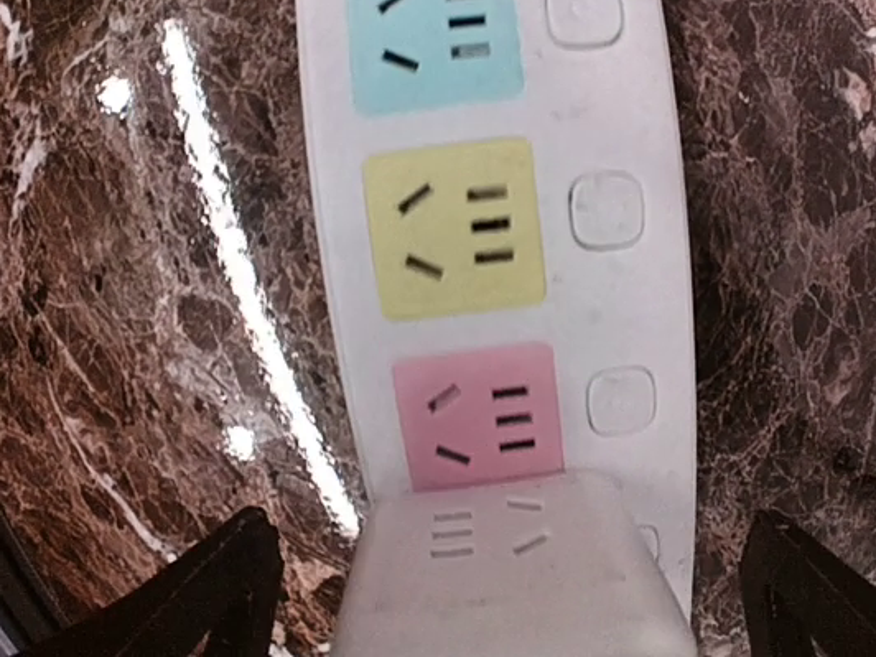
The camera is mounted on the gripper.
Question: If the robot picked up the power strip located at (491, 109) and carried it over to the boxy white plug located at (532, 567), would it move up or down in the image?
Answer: Down

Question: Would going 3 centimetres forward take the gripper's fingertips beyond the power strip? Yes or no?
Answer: No

